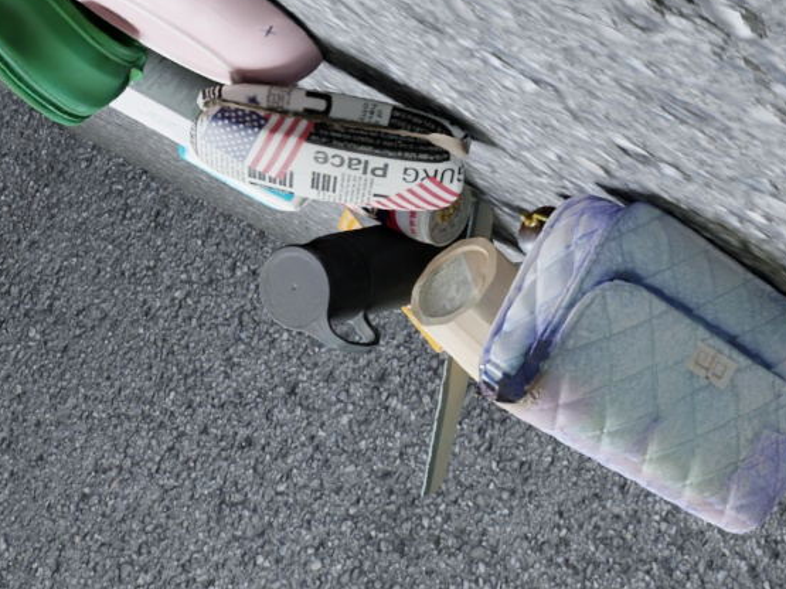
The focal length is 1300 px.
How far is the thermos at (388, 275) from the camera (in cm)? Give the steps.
Edges: (336, 349), (486, 205)
True size across the view ≈ 15.6 cm
Size in pixels = √((486 − 336)² + (349 − 205)²) = 208 px
Distance from the camera = focal length × true size ÷ size in pixels = 1300 × 15.6 ÷ 208 = 97.5 cm
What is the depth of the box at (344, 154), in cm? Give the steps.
Edges: (191, 128), (464, 172)
True size across the view ≈ 16.0 cm
Size in pixels = √((464 − 191)² + (172 − 128)²) = 277 px
Distance from the camera = focal length × true size ÷ size in pixels = 1300 × 16.0 ÷ 277 = 75.1 cm
